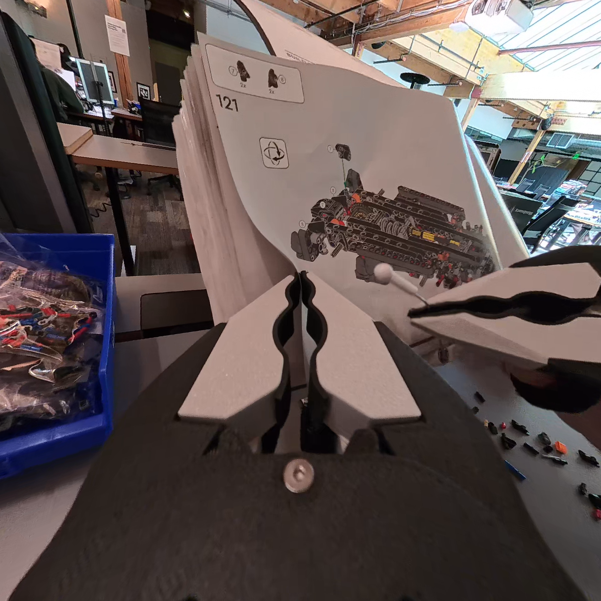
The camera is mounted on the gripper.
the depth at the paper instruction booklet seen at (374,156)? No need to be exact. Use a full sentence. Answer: The distance between the camera and the paper instruction booklet seen at (374,156) comes out to 18cm.
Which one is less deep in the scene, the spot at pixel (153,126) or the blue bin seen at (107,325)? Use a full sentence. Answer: Between the spot at pixel (153,126) and the blue bin seen at (107,325), the one more in the foreground is the blue bin seen at (107,325).
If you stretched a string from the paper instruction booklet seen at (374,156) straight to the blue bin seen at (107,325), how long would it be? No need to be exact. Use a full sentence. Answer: In the real scene, the paper instruction booklet seen at (374,156) and the blue bin seen at (107,325) are separated by 28cm, point to point.
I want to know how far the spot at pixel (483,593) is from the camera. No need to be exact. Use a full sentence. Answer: The spot at pixel (483,593) lies at roughly 4cm from the camera.
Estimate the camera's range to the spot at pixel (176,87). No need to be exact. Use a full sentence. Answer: The distance between the camera and the spot at pixel (176,87) comes out to 333cm.
